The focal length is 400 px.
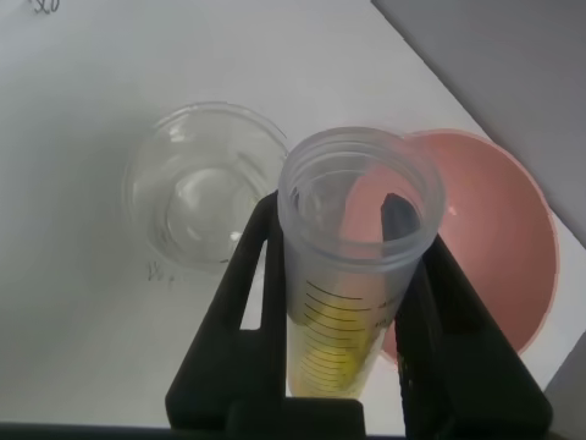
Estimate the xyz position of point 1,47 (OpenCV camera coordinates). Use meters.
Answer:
(-0.188, -0.111, 0.259)

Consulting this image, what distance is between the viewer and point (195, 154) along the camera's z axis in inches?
10.95

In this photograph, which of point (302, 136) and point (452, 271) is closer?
point (452, 271)

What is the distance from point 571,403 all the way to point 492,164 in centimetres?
23.8

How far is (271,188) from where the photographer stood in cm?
28.5

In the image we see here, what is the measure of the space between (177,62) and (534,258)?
0.914 ft

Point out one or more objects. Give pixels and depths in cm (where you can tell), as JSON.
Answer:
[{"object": "tube", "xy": [350, 281], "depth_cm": 9.0}, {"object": "beaker", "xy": [203, 183]}]

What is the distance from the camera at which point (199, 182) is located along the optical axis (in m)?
0.275

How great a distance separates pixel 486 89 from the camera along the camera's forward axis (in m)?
0.299

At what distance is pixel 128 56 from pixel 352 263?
0.847ft

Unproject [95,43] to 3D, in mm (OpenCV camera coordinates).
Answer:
(-134, -120, 272)

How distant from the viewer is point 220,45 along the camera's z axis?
0.290m

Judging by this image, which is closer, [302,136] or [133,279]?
[133,279]

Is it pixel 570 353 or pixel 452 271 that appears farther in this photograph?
pixel 570 353

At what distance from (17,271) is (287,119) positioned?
0.204m

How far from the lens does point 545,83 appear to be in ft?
0.851

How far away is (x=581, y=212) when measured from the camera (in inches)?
12.44

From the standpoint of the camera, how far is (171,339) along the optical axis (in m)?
0.263
